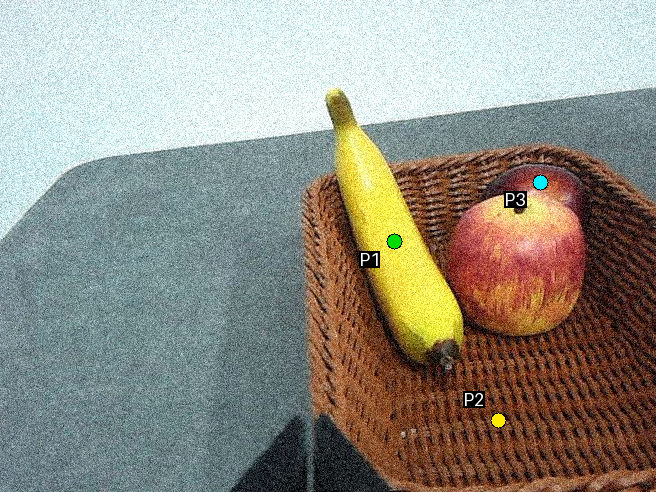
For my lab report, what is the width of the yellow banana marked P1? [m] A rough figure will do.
0.04
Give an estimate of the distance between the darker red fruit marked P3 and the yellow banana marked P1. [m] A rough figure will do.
0.09
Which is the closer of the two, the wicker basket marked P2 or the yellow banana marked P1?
wicker basket
